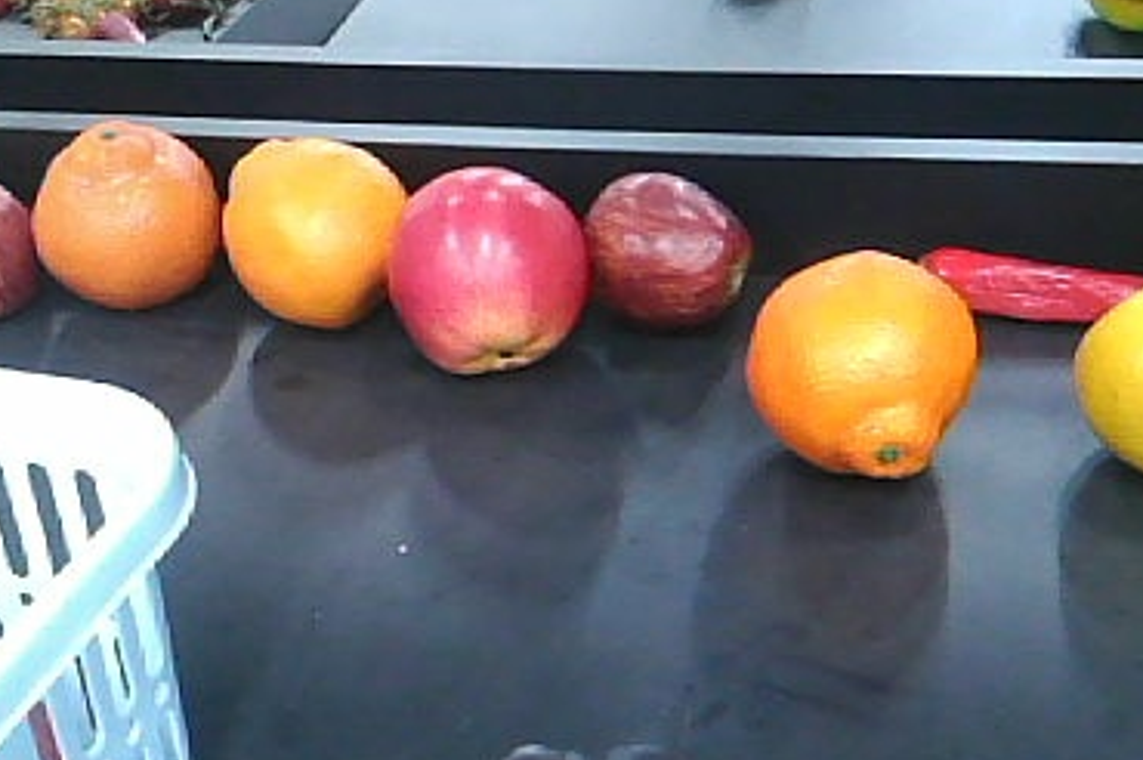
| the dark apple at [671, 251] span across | 2.9 inches |
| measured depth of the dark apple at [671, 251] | 27.8 inches |
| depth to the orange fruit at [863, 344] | 23.5 inches |
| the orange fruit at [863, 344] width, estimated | 3.5 inches |
